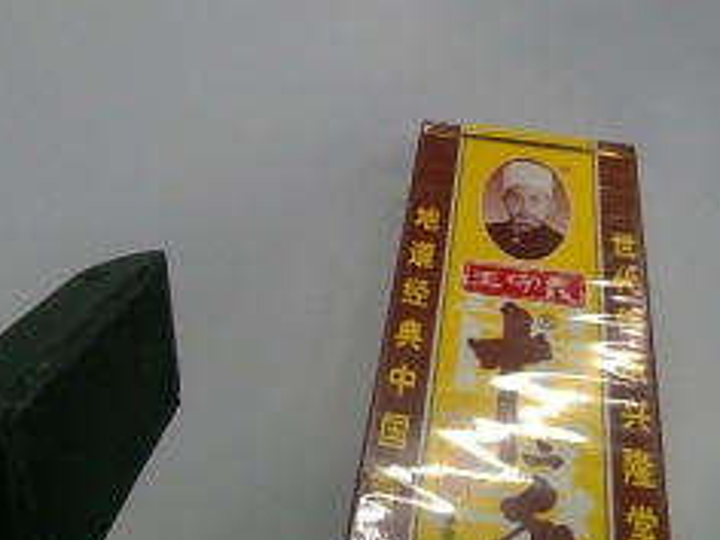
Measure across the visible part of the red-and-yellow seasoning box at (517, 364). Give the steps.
Real size ≈ 5.8 cm
Edge pixels: (379, 364), (654, 364)
Size in pixels = 654 − 379 = 275 px
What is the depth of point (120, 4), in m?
0.251
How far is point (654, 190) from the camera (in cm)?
20.0
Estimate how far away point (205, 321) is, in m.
0.170
